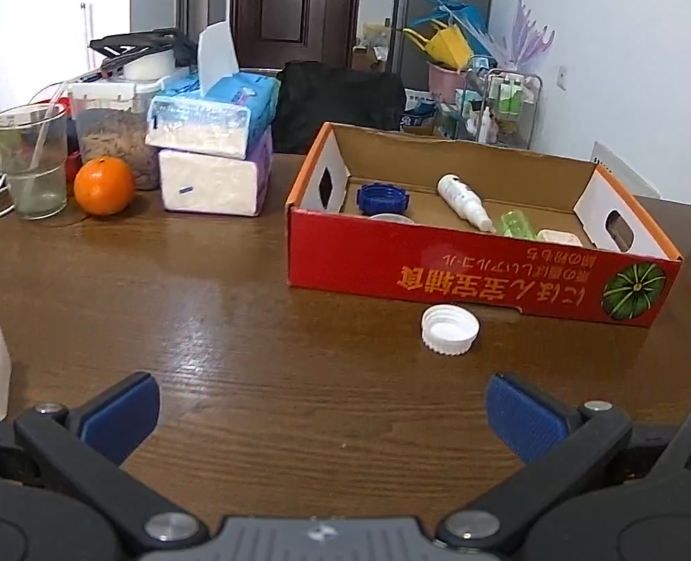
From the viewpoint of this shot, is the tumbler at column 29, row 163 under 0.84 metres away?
Yes

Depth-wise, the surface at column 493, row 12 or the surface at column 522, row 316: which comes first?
The surface at column 522, row 316

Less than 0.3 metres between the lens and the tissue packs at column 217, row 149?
No

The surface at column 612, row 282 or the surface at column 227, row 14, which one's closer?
The surface at column 612, row 282

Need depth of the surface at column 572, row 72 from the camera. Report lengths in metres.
~1.646 metres

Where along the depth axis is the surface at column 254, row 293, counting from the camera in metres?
~0.400 metres

